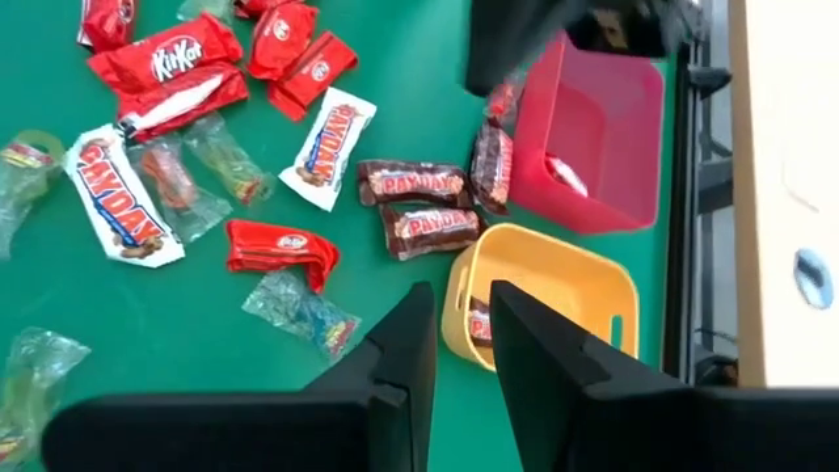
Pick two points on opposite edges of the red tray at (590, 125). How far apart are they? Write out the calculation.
Actual size ≈ 14.3 cm
Edges: (516, 130), (661, 141)
Apparent size = sqrt((661 - 516)^2 + (141 - 130)^2) = 145 px
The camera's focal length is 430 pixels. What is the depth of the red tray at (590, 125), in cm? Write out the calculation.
Distance = focal length * actual size / apparent size = 430 * 14.3 / 145 = 42.4 cm
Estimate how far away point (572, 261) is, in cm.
35.3
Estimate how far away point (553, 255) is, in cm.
34.9
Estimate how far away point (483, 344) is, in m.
0.328
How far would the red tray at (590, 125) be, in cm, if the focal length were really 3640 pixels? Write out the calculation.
Distance = focal length * actual size / apparent size = 3640 * 14.3 / 145 = 359.0 cm
